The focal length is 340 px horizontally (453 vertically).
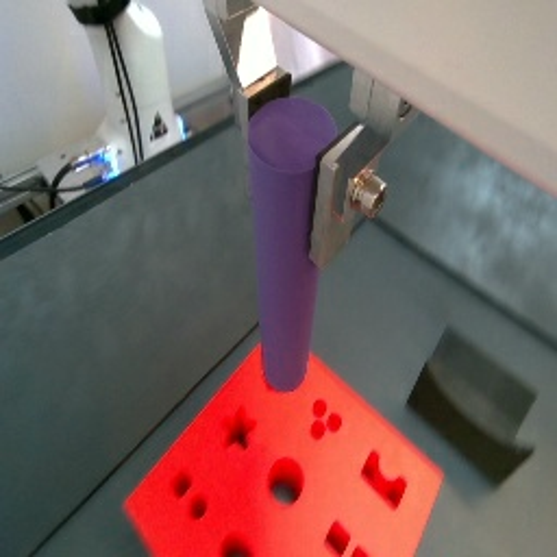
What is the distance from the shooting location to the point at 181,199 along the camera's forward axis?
1.474 ft

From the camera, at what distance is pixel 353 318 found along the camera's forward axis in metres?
0.527

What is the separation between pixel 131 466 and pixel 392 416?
326 millimetres

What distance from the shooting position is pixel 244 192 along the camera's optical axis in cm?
50.2

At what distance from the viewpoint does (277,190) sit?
120mm

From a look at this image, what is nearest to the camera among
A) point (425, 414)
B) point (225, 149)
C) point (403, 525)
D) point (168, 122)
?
point (403, 525)

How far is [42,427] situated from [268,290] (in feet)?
1.063

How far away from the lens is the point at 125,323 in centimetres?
40.2

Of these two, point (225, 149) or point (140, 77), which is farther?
point (140, 77)

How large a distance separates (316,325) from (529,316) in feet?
1.088

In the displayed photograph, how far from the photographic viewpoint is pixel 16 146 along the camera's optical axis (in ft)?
2.465

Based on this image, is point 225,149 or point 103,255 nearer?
point 103,255

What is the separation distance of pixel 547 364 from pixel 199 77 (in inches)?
37.83

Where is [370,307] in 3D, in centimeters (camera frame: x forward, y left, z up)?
(54.0, -15.7, -3.2)

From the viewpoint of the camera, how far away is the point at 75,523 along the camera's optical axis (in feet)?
1.186

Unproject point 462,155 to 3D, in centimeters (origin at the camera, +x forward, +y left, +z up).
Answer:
(58.8, -33.1, 16.4)

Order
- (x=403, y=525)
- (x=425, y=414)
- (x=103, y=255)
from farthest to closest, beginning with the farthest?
(x=425, y=414)
(x=103, y=255)
(x=403, y=525)

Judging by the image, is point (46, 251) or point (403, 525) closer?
point (403, 525)

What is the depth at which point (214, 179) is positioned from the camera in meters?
0.477

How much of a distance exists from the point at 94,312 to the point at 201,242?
0.146 metres

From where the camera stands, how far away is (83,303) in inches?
14.91

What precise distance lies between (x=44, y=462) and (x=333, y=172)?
391 mm

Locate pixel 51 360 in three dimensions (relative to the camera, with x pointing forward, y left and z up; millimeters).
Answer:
(358, 234, -63)
